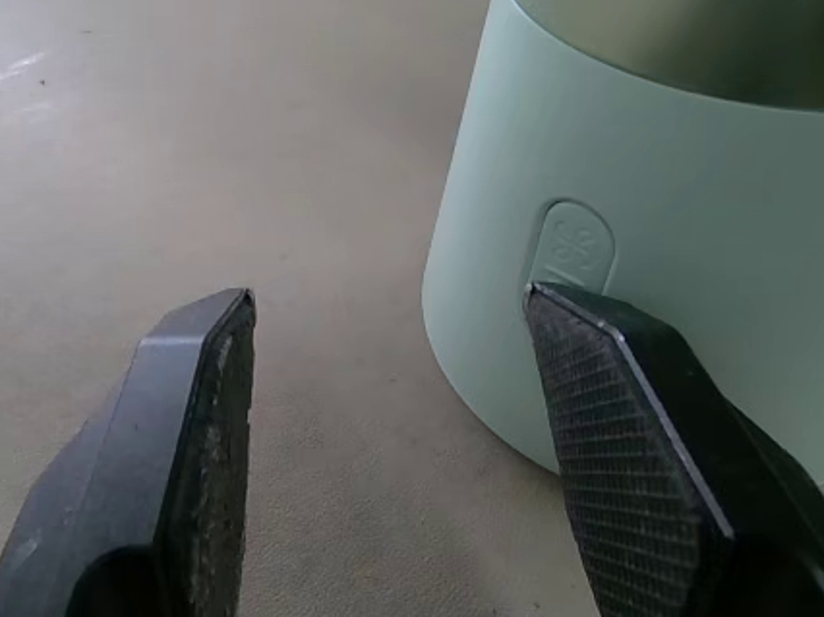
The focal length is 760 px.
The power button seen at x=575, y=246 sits 10 centimeters from the camera.
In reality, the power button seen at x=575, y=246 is 1 centimeter wide.
